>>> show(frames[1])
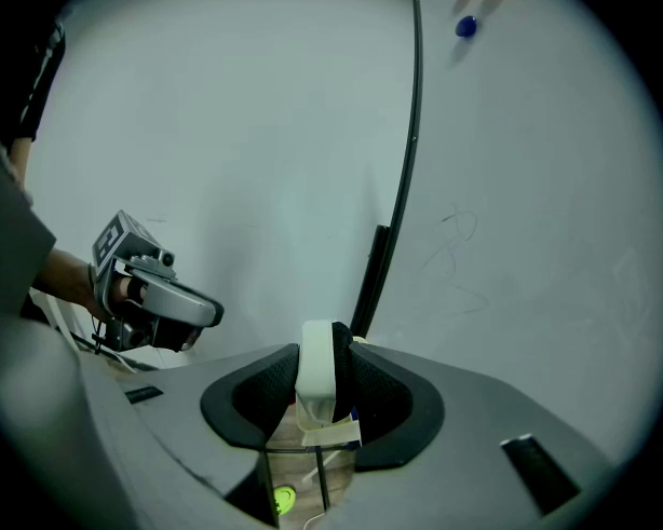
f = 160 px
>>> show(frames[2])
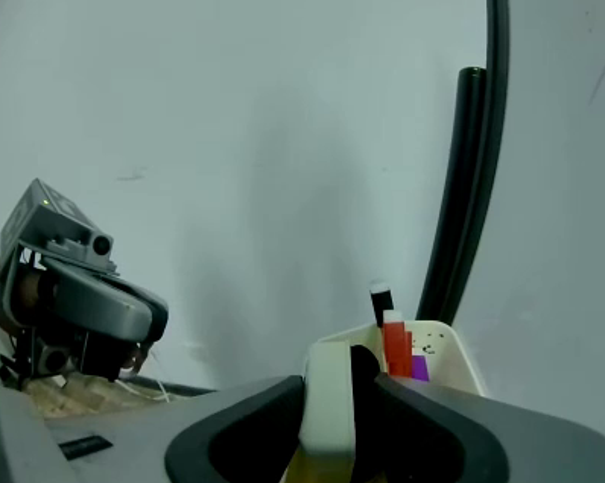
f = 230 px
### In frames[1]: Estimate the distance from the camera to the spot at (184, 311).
4.5 in.

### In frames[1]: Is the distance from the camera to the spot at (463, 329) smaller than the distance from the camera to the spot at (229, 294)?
Yes.

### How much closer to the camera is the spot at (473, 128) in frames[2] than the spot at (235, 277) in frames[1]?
19.9 in.

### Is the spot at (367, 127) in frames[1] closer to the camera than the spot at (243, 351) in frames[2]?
Yes.

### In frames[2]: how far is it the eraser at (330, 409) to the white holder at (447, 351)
4.0 in.

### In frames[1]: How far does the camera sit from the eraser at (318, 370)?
3.7 in.

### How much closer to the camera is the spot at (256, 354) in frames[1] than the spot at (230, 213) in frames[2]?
21.4 in.

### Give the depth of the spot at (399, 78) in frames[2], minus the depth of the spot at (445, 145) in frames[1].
13.5 in.

